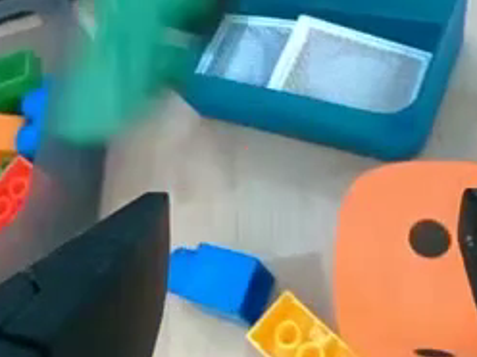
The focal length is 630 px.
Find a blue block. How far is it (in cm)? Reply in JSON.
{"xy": [218, 279], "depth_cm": 33.5}
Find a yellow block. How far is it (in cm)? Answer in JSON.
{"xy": [314, 354], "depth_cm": 31.0}
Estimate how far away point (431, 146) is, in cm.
37.3
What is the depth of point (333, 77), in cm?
38.3
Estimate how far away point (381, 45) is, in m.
0.386
